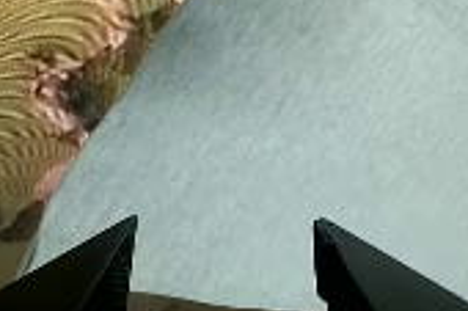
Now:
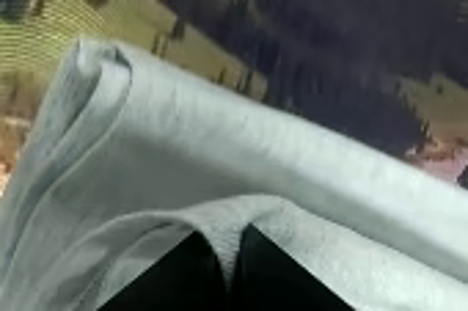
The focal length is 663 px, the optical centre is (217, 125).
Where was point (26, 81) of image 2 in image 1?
out of view
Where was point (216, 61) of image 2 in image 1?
out of view
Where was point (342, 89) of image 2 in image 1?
out of view
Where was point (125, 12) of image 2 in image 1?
out of view
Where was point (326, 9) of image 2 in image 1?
out of view
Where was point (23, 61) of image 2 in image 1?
out of view
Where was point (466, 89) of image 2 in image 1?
out of view
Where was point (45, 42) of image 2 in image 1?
out of view
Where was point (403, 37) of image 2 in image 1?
out of view
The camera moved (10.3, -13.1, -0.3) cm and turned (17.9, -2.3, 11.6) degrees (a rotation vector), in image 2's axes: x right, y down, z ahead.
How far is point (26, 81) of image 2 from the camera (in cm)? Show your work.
In image 1: out of view, so can't triangulate
Depth ≈ 24.1 cm
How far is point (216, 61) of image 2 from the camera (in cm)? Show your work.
In image 1: out of view, so can't triangulate
Depth ≈ 28.1 cm
